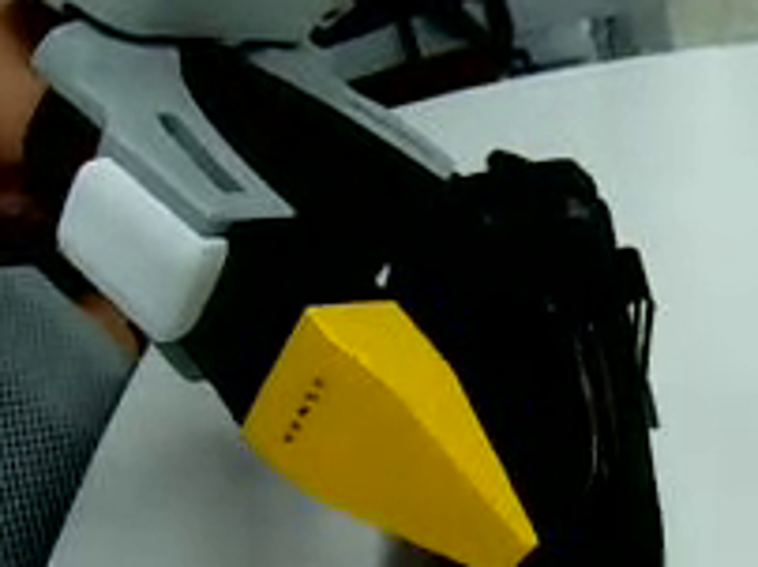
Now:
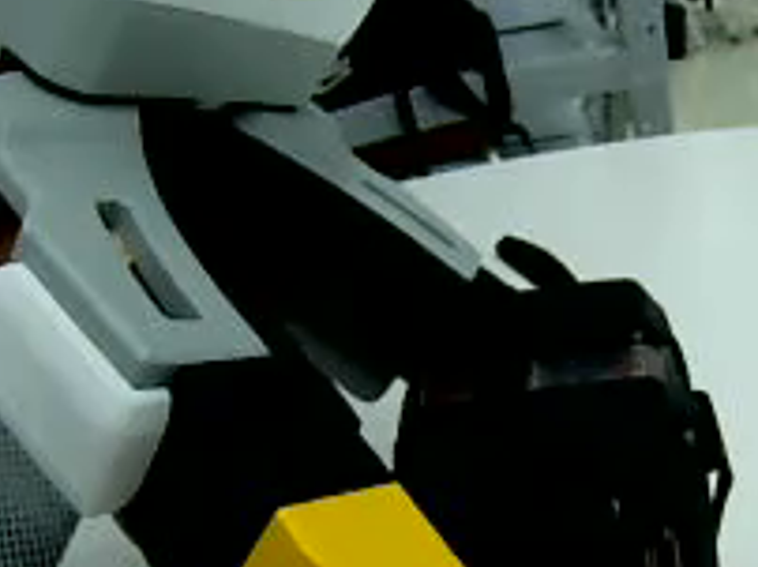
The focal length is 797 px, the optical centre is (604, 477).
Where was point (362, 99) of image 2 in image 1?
[365, 31]
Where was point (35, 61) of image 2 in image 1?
[96, 11]
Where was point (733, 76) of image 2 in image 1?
[744, 0]
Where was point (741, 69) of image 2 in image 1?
out of view
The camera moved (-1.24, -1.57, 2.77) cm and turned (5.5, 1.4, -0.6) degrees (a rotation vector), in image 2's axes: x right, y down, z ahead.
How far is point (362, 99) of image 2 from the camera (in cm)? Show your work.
Same point in image 1: (365, 31)
Lens distortion: too large to triangulate
Depth by eye ≈ 84.7 cm
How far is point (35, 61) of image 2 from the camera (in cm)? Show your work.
Same point in image 1: (96, 11)
Lens distortion: too large to triangulate
Depth by eye ≈ 8.0 cm
